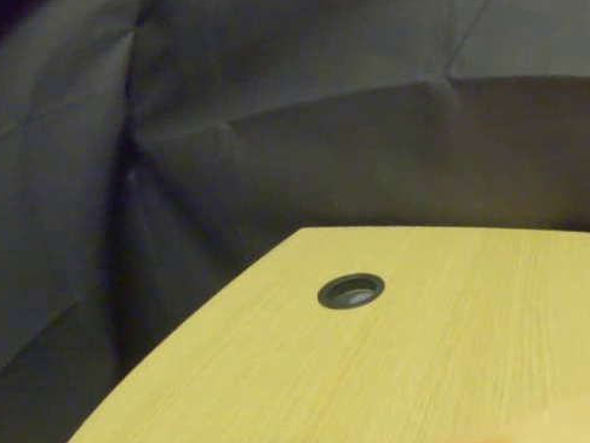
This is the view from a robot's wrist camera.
**How far does the camera sit from the light wood counter seen at <280, 396>?**
about 7.9 inches

**Calculate the distance from the surface at <228, 273> to the light wood counter seen at <280, 396>.**
about 18.9 inches

**Range to the surface at <334, 108>?**
about 18.3 inches

**I want to know how far the surface at <170, 388> is from the camera.**
about 9.3 inches

**How far would I have to move to get from the surface at <526, 100> to the surface at <152, 319> in a straight line?**
about 33.6 inches

**For my depth test, please say which of the surface at <526, 100> and the surface at <228, 273> is the farther object.**
the surface at <228, 273>

